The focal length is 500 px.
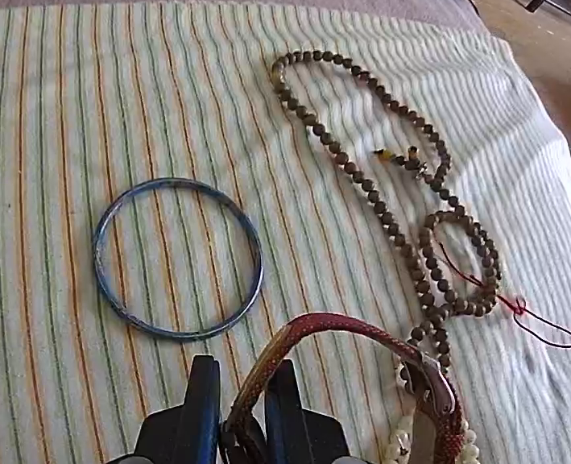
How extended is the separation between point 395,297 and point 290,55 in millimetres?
147

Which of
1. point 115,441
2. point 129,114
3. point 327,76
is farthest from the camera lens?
point 327,76

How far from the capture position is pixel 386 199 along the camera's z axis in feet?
0.844

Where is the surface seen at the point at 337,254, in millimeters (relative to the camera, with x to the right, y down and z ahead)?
(24, 10, 228)

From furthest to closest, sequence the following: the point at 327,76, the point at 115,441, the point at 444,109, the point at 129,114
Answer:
the point at 444,109
the point at 327,76
the point at 129,114
the point at 115,441

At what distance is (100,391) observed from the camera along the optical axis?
159 mm

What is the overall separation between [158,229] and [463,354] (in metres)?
0.160

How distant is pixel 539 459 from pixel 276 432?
0.214 metres

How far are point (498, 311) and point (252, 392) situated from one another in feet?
0.634

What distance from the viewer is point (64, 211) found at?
0.183m

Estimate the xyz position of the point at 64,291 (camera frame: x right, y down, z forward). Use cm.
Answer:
(-8.1, 2.2, 17.0)

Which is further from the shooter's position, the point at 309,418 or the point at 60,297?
the point at 60,297

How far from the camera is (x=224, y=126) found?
0.769 ft

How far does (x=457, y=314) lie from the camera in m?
0.244

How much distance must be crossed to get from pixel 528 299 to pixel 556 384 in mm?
55

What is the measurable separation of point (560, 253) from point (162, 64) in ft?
0.931

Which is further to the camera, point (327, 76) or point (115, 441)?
point (327, 76)

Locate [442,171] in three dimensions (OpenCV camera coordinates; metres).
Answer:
(0.090, -0.035, 0.273)

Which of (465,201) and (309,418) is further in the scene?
(465,201)

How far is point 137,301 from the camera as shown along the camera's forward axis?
180mm

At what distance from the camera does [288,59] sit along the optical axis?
0.273 meters

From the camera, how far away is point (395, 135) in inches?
11.27

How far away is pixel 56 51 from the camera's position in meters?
0.216
